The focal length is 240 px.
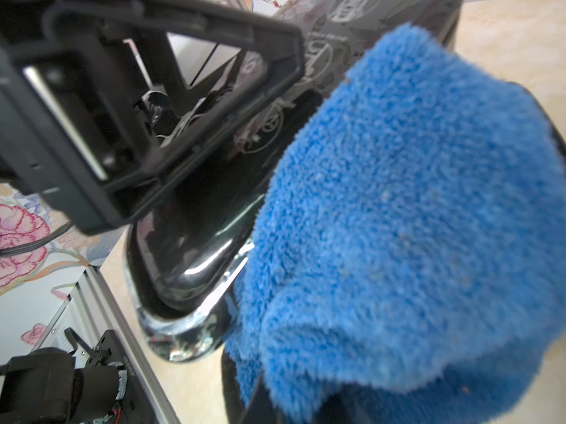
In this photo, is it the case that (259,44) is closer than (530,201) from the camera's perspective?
No

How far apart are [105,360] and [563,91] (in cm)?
73.2

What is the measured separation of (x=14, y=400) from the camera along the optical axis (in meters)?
0.29

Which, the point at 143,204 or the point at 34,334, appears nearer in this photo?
the point at 143,204

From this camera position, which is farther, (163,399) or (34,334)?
(34,334)

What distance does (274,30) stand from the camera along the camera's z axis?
68 millimetres

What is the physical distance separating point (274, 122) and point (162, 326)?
3.22 inches

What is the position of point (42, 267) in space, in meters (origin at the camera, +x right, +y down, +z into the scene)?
(-0.520, 0.113, 0.545)

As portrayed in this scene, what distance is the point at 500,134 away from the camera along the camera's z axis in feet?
0.16

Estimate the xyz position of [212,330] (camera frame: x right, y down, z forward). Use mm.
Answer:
(-25, 40, 88)

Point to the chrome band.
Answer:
(182, 341)

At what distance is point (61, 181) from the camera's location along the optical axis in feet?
0.21

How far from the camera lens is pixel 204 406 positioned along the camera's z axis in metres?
0.32

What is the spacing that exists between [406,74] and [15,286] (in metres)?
0.77

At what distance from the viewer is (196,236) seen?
0.09m

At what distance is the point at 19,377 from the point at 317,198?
0.43 m

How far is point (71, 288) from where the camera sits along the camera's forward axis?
0.60m

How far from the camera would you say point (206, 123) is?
0.261 ft
